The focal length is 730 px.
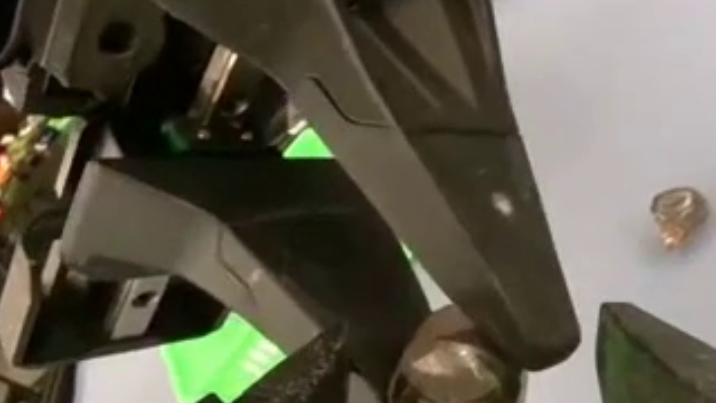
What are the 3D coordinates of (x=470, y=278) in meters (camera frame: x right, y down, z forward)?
(0.015, 0.010, 0.097)

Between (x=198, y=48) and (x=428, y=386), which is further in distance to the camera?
(x=198, y=48)

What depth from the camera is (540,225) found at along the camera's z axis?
0.346 ft

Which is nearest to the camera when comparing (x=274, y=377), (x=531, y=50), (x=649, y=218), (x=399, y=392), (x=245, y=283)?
(x=274, y=377)

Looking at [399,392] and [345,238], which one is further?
[345,238]

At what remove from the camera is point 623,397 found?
0.092 metres

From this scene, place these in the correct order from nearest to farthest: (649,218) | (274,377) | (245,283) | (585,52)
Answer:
(274,377)
(245,283)
(649,218)
(585,52)

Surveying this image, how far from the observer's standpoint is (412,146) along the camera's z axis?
10.0cm

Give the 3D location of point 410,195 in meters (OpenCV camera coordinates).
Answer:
(0.007, -0.001, 0.101)

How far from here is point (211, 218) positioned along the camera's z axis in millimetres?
128

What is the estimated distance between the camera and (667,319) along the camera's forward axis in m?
0.263

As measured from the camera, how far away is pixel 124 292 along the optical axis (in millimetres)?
181

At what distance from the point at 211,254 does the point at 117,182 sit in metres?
0.021

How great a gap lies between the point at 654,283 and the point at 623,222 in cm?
3.7

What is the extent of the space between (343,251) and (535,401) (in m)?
0.181

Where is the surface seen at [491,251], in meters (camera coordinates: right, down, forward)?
(0.018, 0.007, 0.097)

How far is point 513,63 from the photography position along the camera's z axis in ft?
1.447

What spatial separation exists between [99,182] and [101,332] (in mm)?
65

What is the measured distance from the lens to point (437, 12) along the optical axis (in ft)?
0.394

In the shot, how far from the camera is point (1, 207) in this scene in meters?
1.878

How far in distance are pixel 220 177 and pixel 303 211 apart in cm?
1.7

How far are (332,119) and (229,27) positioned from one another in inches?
0.82

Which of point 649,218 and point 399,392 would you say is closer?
point 399,392
